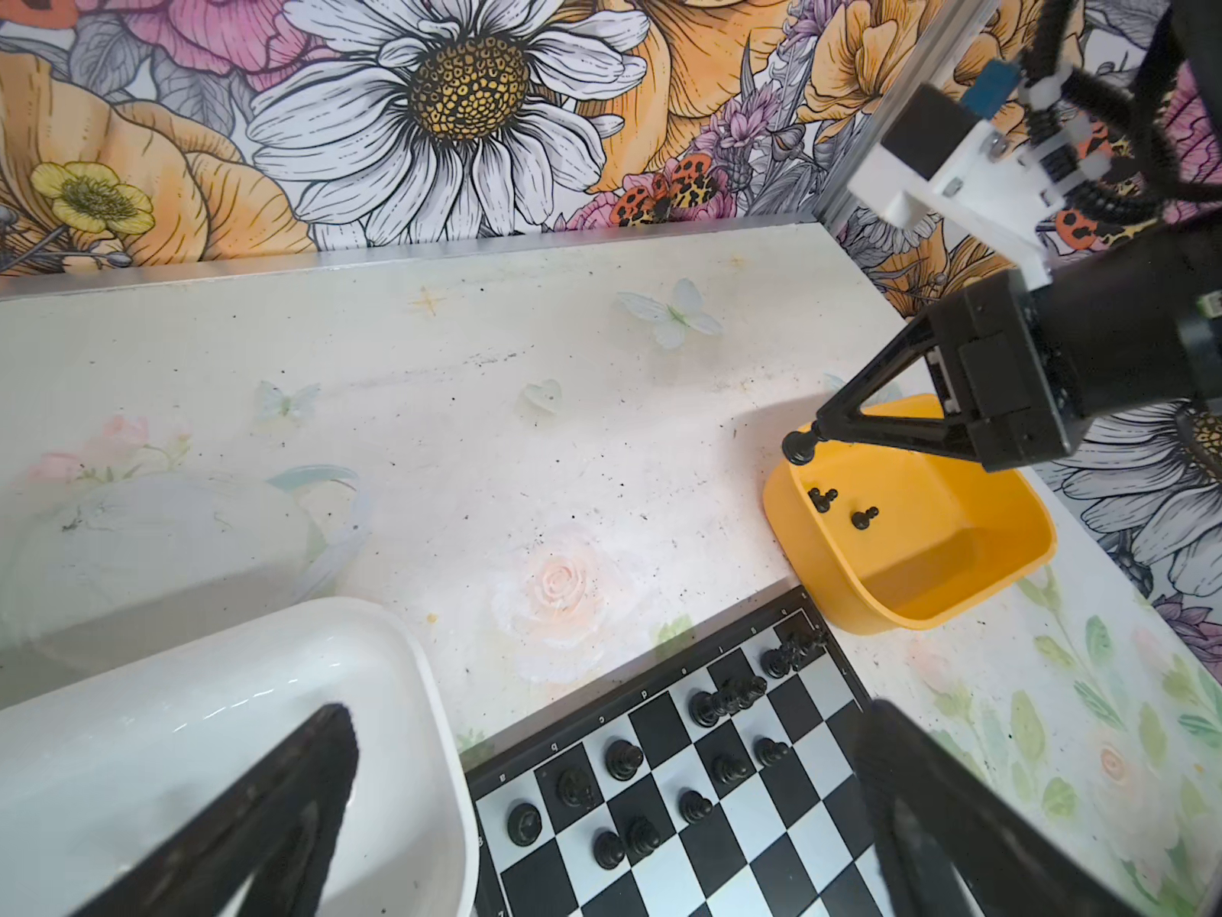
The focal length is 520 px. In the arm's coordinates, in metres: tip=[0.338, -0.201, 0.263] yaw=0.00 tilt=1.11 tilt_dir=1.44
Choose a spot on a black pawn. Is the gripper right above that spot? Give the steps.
Black pawn: pixel (624, 756)
Where the gripper would land: (491, 810)
Gap right in the picture ≈ 0.071 m
Gap up in the picture ≈ 0.024 m
Picture right, in the arm's axes = (cos(yaw), sin(yaw)) = (cos(0.00), sin(0.00)) = (1.000, 0.000)
Picture up, in the arm's axes = (-sin(yaw), cos(yaw)) = (0.000, 1.000)
Move = gap right · picture right + gap up · picture up = 0.071 · (1.000, 0.000) + 0.024 · (0.000, 1.000) = (0.071, 0.024) m
Goal = tip + move = (0.338, -0.201) + (0.071, 0.024) = (0.409, -0.177) m
Distance to move = √(0.071² + 0.024²) = 0.075 m
Lined up (within 0.02 m)? 0.075 ≥ 0.02, so no
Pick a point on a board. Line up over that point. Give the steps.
Board: pixel (777, 854)
Where the gripper would land: (491, 810)
Gap right in the picture ≈ 0.168 m
Gap up in the picture ≈ -0.020 m
Picture right, in the arm's axes = (cos(yaw), sin(yaw)) = (cos(0.00), sin(0.00)) = (1.000, 0.000)
Picture up, in the arm's axes = (-sin(yaw), cos(yaw)) = (0.000, 1.000)
Move = gap right · picture right + gap up · picture up = 0.168 · (1.000, 0.000) + (-0.020) · (0.000, 1.000) = (0.168, -0.020) m
Goal = tip + move = (0.338, -0.201) + (0.168, -0.020) = (0.506, -0.221) m
Distance to move = √(0.168² + (-0.020)²) = 0.169 m
Already lined up (within 0.02 m)? 0.169 ≥ 0.02, so no
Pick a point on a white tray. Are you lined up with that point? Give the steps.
White tray: pixel (39, 797)
Where the gripper would land: (491, 810)
Gap right in the picture ≈ -0.209 m
Gap up in the picture ≈ 0.005 m
Picture right, in the arm's axes = (cos(yaw), sin(yaw)) = (cos(0.00), sin(0.00)) = (1.000, 0.000)
Picture up, in the arm's axes = (-sin(yaw), cos(yaw)) = (0.000, 1.000)
Move = gap right · picture right + gap up · picture up = -0.209 · (1.000, 0.000) + 0.005 · (0.000, 1.000) = (-0.209, 0.005) m
Goal = tip + move = (0.338, -0.201) + (-0.209, 0.005) = (0.129, -0.196) m
Distance to move = √((-0.209)² + 0.005²) = 0.209 m
Lined up (within 0.02 m)? 0.209 ≥ 0.02, so no
